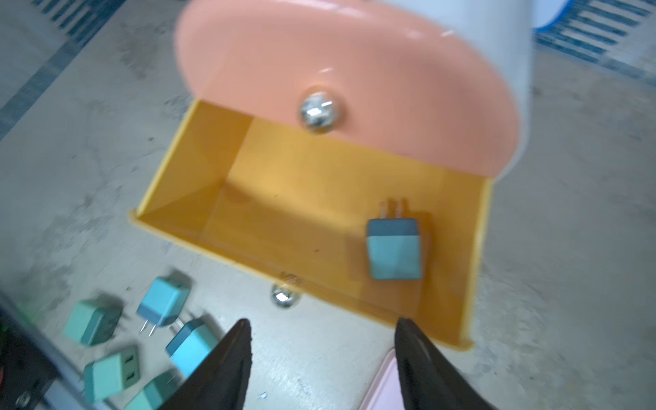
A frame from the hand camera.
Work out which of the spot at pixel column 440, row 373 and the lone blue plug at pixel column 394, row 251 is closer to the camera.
the spot at pixel column 440, row 373

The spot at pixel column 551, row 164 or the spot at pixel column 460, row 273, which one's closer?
the spot at pixel column 460, row 273

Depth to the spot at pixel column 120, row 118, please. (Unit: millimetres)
395 mm

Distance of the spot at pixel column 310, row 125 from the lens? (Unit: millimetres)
116 mm

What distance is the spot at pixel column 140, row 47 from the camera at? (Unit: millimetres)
430 mm

